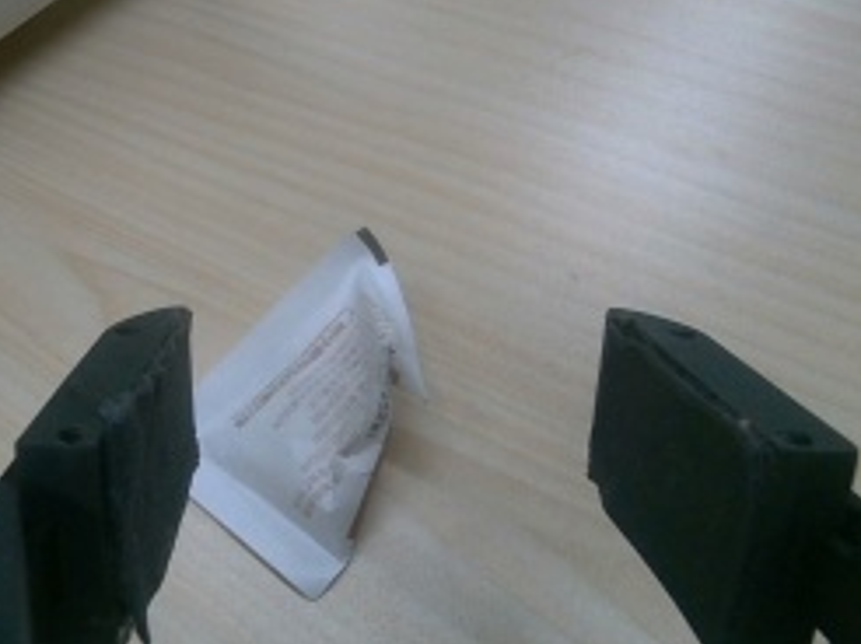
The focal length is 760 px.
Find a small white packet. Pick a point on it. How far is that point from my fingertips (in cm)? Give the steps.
Where the fingertips would meet: pixel (384, 352), depth ≈ 11.2 cm
Small white packet: pixel (295, 390), depth ≈ 15.9 cm
Ahead = object depth − fingertip depth = 15.9 − 11.2 = 4.7 cm
Right of the fingertips ≈ -1.5 cm
Down from the fingertips ≈ 1.1 cm
Straight-line distance = √(ahead² + right² + down²) = √(4.7² + (-1.5)² + 1.1²) = 5.1 cm
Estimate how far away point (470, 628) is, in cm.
13.9
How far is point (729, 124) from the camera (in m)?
0.228
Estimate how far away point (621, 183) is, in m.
0.212
